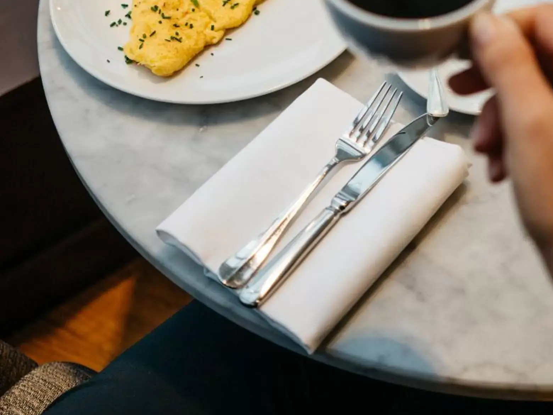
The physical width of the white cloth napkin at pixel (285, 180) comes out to 0.162 metres.
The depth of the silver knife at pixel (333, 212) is 0.979 metres.
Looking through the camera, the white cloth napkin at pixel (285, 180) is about 1.009 metres away.
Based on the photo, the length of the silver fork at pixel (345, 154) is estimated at 0.197 metres.
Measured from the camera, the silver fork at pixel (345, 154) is 1.022 metres away.
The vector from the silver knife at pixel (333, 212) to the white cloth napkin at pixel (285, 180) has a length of 0.051 metres.
